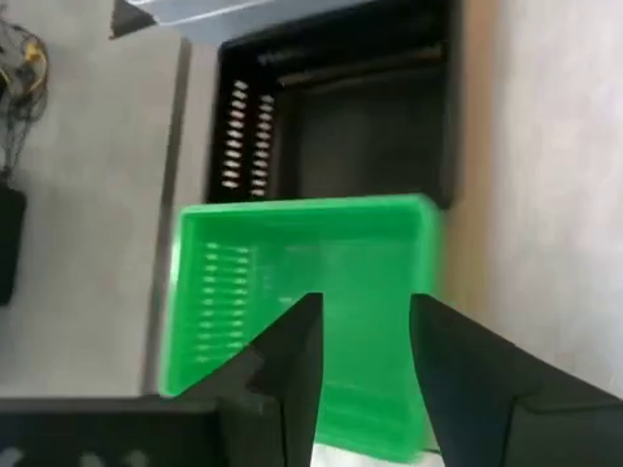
Forward gap along the approach axis between gripper tips and the bright green plastic basket located at column 365, row 286?
a: 309 millimeters
b: 173 millimeters
b: 173 millimeters
